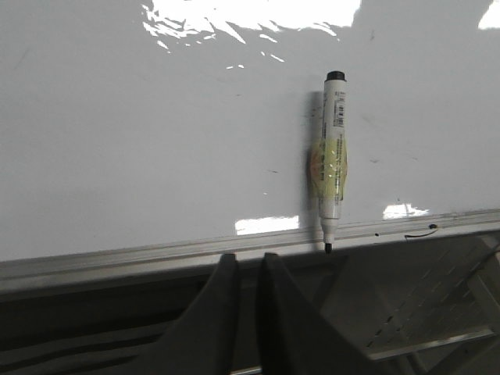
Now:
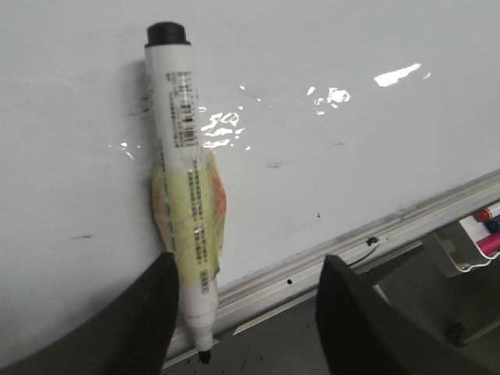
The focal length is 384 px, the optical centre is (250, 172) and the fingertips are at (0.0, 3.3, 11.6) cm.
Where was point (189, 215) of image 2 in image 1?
[334, 161]
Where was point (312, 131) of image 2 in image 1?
[399, 147]
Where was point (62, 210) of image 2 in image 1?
[267, 155]
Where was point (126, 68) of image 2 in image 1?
[307, 94]
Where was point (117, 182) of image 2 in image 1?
[294, 148]
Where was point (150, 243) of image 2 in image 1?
[302, 185]
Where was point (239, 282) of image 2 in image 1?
[346, 225]
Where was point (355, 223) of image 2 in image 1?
[422, 212]
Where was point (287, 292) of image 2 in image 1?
[374, 240]
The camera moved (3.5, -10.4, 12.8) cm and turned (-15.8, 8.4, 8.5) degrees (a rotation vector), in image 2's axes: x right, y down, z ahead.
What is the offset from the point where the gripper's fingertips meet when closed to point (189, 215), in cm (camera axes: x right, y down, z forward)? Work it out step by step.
Match in image 1: (334, 161)
Lens distortion: small
Corrected for the turn = (334, 161) rotated by (15.8, -8.4, -8.5) degrees = (268, 44)
Shift in y = 44 - 215 = -171 px
Pixels from centre = 44 - 172 = -128 px
Depth = (focal length * move down - pixels from centre * move ahead) / shift = (384 * (-10.4) - (-128) * 12.8) / (-171) = (-3993.6 - (-1638.4)) / (-171) = -2355.2 / (-171) = 13.8 cm
Right of the camera = (x - centre x) * depth / focal length = (189 - 250) * 13.8 / 384 = -2.2 cm
Down from the camera = (y - centre y) * depth / focal length = (215 - 172) * 13.8 / 384 = 1.5 cm
From the fingertips = (right, down, depth) - fingertips = (-2.2, 1.5, 13.8) - (0.0, 3.3, 11.6) = (-2.2, -1.8, 2.2) cm
Would closing now pinch that exact spot? no
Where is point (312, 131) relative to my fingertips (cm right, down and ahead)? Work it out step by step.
Match in image 1: (399, 147)
Lens distortion: small
Corrected for the turn = (399, 147) rotated by (15.8, -8.4, -8.5) degrees = (331, 21)
Shift in y = 21 - 131 = -110 px
Pixels from centre = 21 - 172 = -151 px
Depth = (focal length * move down - pixels from centre * move ahead) / shift = (384 * (-10.4) - (-151) * 12.8) / (-110) = (-3993.6 - (-1932.8)) / (-110) = -2060.8 / (-110) = 18.7 cm
Right of the camera = (x - centre x) * depth / focal length = (312 - 250) * 18.7 / 384 = 3.0 cm
Down from the camera = (y - centre y) * depth / focal length = (131 - 172) * 18.7 / 384 = -2.0 cm
From the fingertips = (right, down, depth) - fingertips = (3.0, -2.0, 18.7) - (0.0, 3.3, 11.6) = (3.0, -5.3, 7.1) cm
Would closing now pinch that exact spot? no
